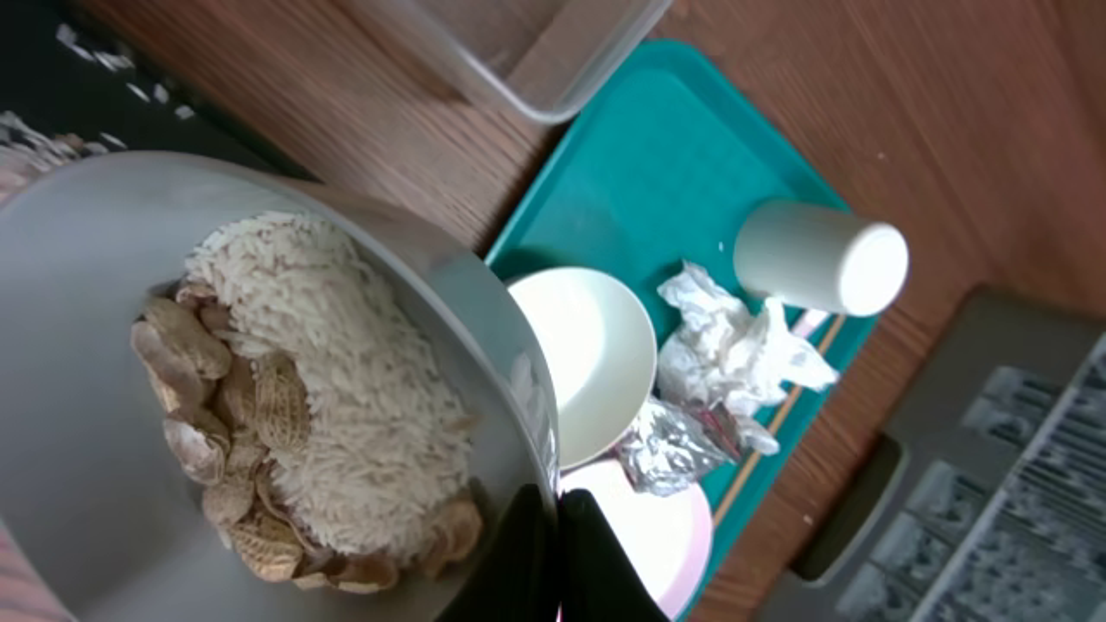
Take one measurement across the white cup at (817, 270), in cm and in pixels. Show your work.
Physical span: about 6.1 cm
Opposite edges: (809, 306), (833, 210)
Apparent span = sqrt((833 - 809)^2 + (306 - 210)^2) = 99 px
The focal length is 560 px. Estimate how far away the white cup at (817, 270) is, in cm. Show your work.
Distance = focal length * physical span / apparent span = 560 * 6.1 / 99 = 34.5 cm
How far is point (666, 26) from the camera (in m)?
0.333
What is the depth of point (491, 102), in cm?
30.5
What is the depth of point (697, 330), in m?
0.367
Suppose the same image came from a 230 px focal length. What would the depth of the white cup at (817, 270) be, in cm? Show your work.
Distance = focal length * physical span / apparent span = 230 * 6.1 / 99 = 14.2 cm
